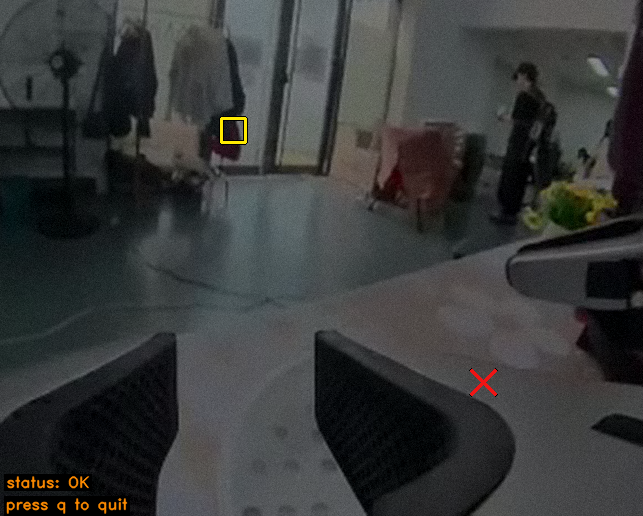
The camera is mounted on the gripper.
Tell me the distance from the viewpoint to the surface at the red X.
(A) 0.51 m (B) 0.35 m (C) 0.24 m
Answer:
B
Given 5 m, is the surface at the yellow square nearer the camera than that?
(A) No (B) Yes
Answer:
B
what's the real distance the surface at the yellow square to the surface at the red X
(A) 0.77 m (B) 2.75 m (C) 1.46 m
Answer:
B
